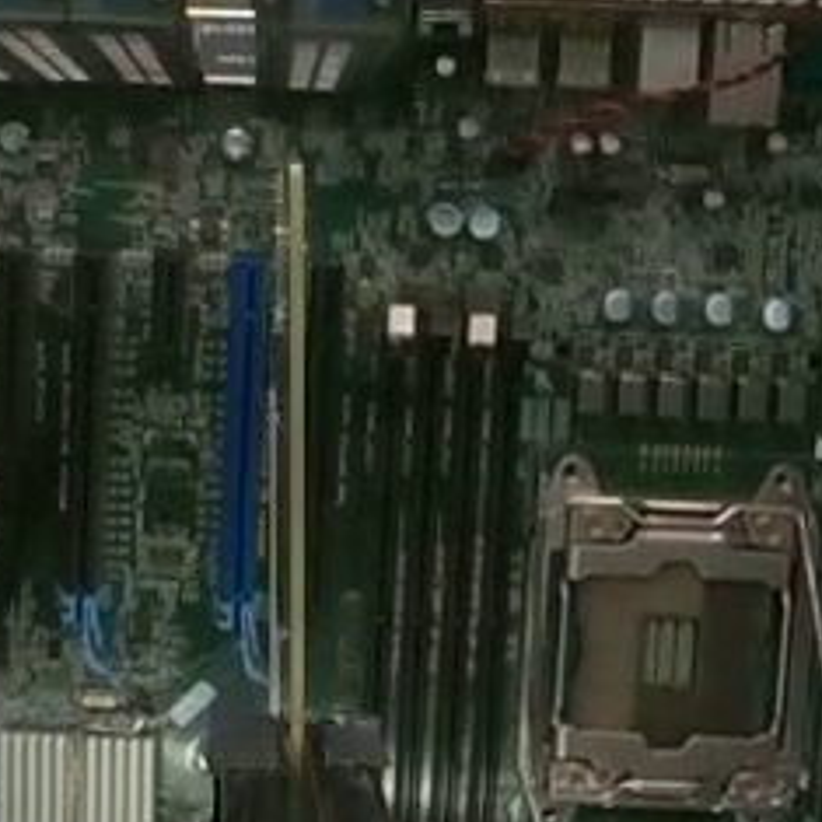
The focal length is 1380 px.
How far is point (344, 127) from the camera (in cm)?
36.3
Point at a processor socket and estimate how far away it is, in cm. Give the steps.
Pixel: (673, 610)
Edges: (662, 808), (678, 501)
Size in pixels = √((678 − 662)² + (808 − 501)²) = 307 px
Physical size ≈ 8.3 cm
Distance from the camera = focal length × physical size / size in pixels = 1380 × 8.3 / 307 = 37.3 cm
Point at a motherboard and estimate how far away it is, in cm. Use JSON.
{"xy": [526, 435], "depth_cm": 36.6}
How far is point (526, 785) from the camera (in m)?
0.37
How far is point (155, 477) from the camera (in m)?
0.37
